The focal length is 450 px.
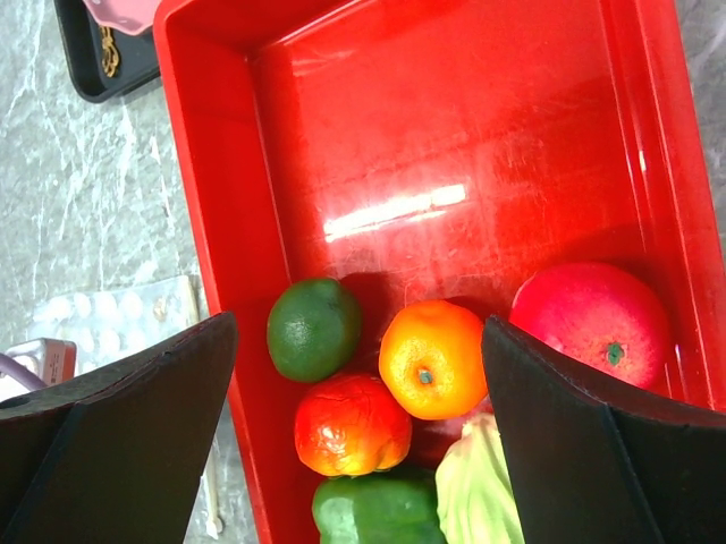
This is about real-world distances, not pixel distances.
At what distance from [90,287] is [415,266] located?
0.40 metres

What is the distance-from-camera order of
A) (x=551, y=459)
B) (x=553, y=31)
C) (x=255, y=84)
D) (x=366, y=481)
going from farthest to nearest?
(x=255, y=84) → (x=366, y=481) → (x=553, y=31) → (x=551, y=459)

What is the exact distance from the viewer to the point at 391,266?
12.97 inches

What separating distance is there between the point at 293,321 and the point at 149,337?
0.25 metres

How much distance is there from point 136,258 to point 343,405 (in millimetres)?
305

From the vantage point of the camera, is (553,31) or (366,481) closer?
(553,31)

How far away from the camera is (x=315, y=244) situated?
14.07 inches

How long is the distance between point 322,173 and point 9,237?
0.49 m

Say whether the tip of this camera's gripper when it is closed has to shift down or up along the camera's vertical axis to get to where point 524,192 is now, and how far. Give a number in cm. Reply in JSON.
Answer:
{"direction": "up", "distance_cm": 6.8}

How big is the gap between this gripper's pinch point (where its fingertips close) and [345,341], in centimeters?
15.7

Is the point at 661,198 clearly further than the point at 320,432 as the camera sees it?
No

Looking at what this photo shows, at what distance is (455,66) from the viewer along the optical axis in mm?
292

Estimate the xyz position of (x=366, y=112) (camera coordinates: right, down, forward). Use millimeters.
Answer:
(-4, -114, 325)

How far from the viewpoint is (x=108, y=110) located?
1.508ft

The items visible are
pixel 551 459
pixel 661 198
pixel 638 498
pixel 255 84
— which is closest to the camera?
pixel 638 498

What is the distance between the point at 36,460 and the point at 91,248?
20.19 inches

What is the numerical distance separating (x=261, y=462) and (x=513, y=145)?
10.96 inches

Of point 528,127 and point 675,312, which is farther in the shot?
point 528,127

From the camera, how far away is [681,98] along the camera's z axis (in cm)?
18.6

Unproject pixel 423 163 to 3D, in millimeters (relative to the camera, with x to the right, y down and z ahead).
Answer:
(36, -74, 310)

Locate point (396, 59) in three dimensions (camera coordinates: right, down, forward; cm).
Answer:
(1.7, -14.7, 31.0)

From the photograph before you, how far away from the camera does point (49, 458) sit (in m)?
0.07

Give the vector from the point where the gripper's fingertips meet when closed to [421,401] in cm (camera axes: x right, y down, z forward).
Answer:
(3.5, 6.1, 12.0)

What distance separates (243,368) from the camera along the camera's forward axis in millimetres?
321

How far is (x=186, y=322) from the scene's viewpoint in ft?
1.45

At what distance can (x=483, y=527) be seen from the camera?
0.23 metres

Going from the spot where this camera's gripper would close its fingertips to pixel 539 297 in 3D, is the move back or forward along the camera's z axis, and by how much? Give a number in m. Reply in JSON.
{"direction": "forward", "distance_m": 0.082}
